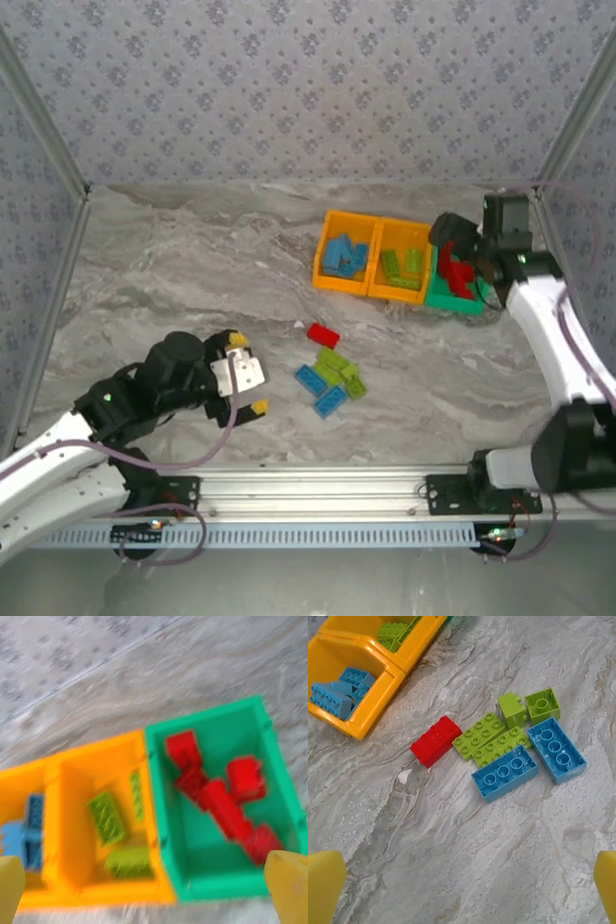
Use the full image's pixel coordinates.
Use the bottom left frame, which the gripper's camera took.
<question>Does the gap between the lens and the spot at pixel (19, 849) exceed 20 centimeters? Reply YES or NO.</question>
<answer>YES</answer>
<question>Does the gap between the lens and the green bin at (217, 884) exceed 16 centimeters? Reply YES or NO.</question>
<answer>YES</answer>
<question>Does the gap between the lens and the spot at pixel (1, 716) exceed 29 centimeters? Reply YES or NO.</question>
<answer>YES</answer>
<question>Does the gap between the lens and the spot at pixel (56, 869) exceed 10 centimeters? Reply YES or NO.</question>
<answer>YES</answer>
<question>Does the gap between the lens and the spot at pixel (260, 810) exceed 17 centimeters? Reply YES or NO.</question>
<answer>YES</answer>
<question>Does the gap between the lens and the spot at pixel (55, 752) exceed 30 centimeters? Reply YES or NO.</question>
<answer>YES</answer>
